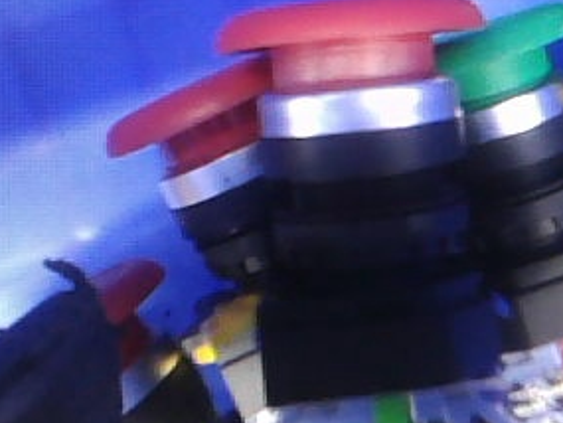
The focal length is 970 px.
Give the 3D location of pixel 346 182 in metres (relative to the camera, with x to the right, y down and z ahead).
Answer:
(0.009, -0.004, 0.130)

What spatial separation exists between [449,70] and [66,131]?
0.074m

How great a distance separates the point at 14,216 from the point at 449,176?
0.288 ft

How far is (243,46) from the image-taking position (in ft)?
0.416

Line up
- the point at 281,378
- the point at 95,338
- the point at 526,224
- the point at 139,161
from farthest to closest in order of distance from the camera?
the point at 139,161 → the point at 526,224 → the point at 281,378 → the point at 95,338

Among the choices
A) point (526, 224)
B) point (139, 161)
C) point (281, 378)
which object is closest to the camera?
point (281, 378)

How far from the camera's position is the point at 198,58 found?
0.181 m

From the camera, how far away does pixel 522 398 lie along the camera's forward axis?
15.8cm

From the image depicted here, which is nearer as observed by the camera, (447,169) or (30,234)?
(447,169)

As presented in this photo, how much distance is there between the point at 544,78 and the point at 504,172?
0.017 m

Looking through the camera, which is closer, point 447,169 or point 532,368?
point 447,169

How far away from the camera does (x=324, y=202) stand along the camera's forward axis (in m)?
0.132

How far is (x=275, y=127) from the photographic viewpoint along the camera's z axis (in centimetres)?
13.2

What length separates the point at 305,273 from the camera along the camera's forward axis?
0.436 ft

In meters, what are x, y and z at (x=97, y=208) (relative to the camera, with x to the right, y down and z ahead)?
(-0.034, -0.001, 0.185)

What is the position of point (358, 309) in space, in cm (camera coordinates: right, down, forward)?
(1.0, 1.3, 12.9)

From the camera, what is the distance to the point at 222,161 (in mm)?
152

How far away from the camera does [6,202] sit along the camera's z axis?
0.608 ft

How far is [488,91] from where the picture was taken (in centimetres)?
15.0

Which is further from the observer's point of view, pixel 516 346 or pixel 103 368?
pixel 516 346

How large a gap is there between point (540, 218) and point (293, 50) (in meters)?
0.052
